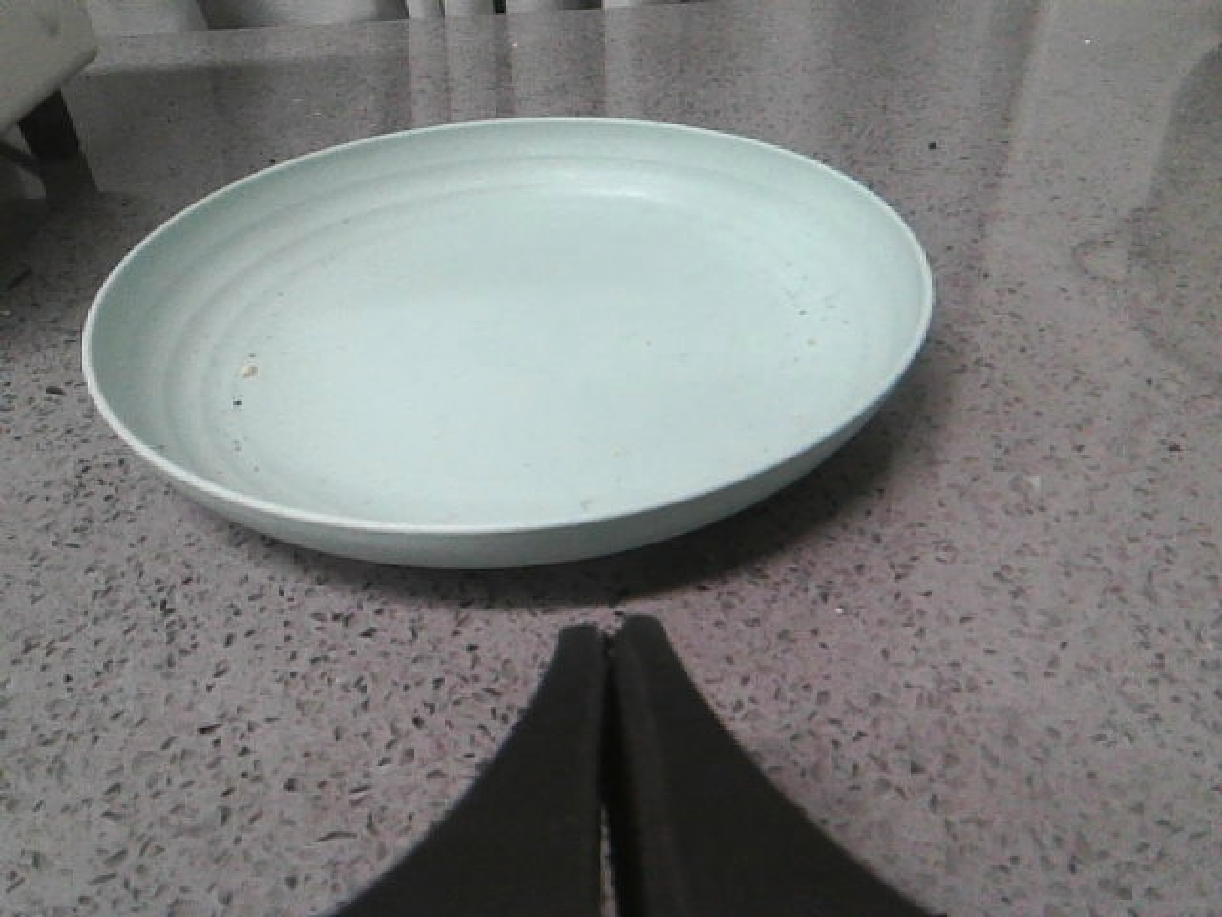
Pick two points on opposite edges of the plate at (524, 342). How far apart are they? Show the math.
True size ≈ 18.6 cm
Opposite edges: (84, 373), (930, 312)
Apparent size = sqrt((930 - 84)^2 + (373 - 312)^2) = 848 px
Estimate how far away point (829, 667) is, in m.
0.169
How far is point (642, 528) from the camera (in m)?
0.169
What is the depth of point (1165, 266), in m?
0.282
